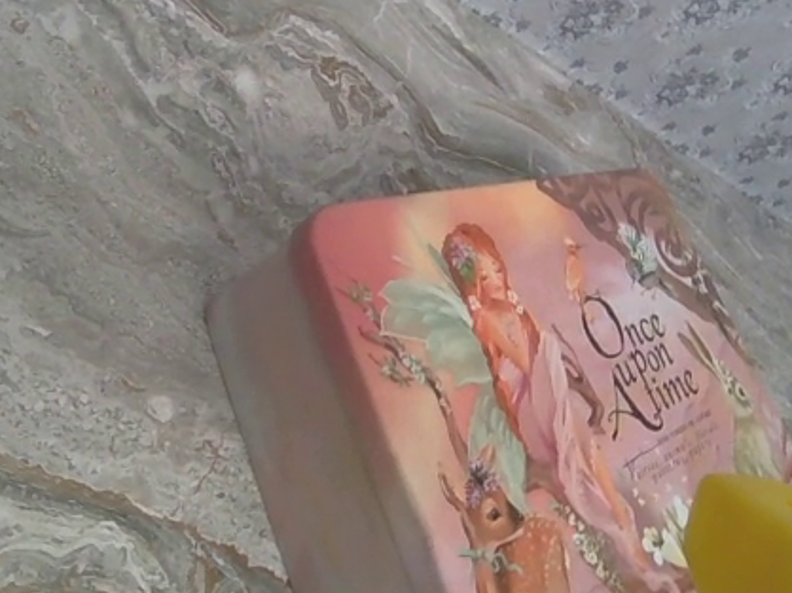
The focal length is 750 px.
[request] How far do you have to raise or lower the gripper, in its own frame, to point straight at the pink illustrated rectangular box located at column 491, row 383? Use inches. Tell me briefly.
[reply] Go 3.4 in down.
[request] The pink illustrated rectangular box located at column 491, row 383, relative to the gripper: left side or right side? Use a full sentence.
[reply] To reach the pink illustrated rectangular box located at column 491, row 383, the hand has to go right.
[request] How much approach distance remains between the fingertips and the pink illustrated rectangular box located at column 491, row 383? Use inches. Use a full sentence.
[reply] For the fingertips to be even with the pink illustrated rectangular box located at column 491, row 383, the arm must advance 5.7 in.
